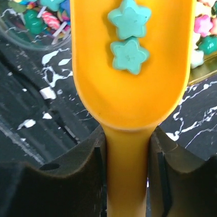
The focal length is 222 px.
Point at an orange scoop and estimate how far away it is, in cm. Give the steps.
Position in the image: (131, 97)
Endpoints: (79, 94), (182, 94)
Span in the image = 182 - 79 = 103 px
Real span ~ 5.2 cm
Depth = focal length * real span / span in the image = 222 * 5.2 / 103 = 11.2 cm
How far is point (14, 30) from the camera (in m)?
0.211
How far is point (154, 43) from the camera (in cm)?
12.0
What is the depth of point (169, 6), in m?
0.112
